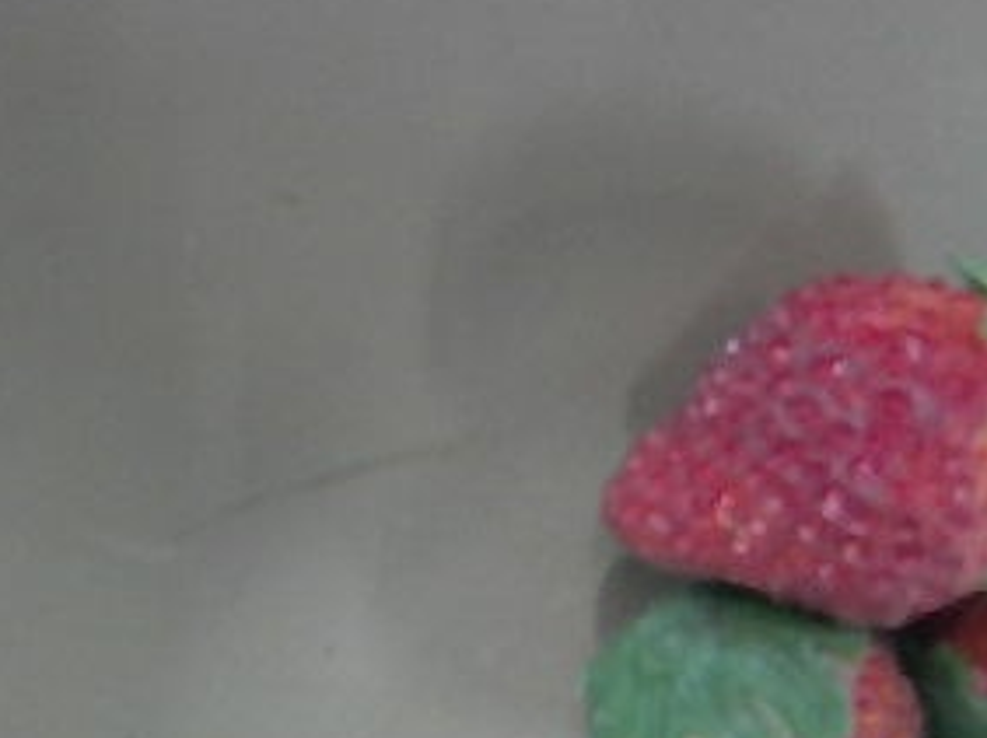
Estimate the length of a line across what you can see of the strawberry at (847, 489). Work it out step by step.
Real size ≈ 3.0 cm
Endpoints: (774, 305), (900, 624)
Apparent size = √((900 - 774)² + (624 - 305)²) = 343 px
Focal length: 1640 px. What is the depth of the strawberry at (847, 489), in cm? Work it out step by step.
Depth = focal length × real size / apparent size = 1640 × 3.0 / 343 = 14.3 cm
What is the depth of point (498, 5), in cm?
13.6
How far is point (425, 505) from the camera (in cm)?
16.3
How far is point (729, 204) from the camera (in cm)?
14.8
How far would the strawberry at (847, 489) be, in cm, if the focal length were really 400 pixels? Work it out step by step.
Depth = focal length × real size / apparent size = 400 × 3.0 / 343 = 3.5 cm
